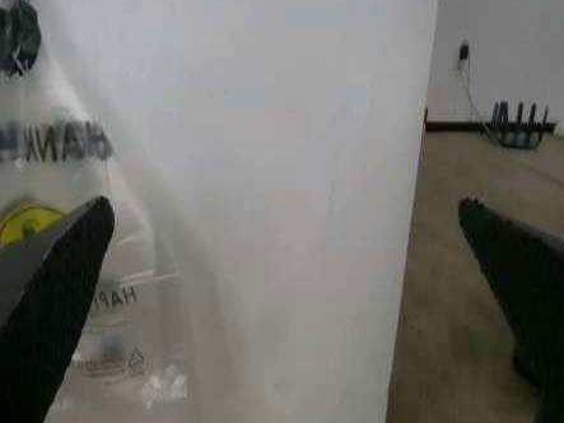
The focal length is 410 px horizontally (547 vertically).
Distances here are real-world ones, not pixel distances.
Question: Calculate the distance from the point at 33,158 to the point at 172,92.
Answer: about 0.171 m

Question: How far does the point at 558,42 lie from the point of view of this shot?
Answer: about 2.881 m

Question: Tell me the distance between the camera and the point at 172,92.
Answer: about 0.492 m

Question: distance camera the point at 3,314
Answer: about 0.069 m

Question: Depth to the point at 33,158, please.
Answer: about 0.448 m

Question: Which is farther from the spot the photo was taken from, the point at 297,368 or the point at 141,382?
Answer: the point at 297,368

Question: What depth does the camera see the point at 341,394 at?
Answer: about 0.664 m

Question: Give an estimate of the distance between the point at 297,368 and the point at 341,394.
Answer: about 0.085 m

